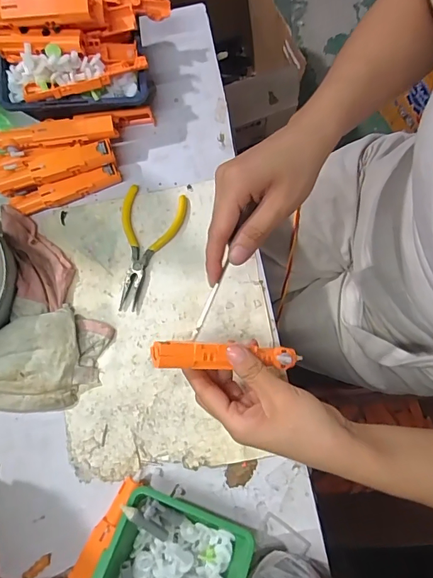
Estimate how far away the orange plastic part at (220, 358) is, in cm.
32.9
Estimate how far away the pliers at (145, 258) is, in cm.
42.7
